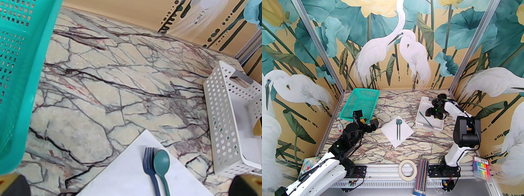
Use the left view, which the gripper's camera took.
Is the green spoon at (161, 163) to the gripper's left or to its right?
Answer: Right
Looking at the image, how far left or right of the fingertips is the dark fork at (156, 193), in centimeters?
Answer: 5.2 cm right
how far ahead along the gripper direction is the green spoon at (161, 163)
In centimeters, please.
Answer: 19.1 cm
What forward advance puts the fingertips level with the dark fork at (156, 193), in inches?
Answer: 5.8 in
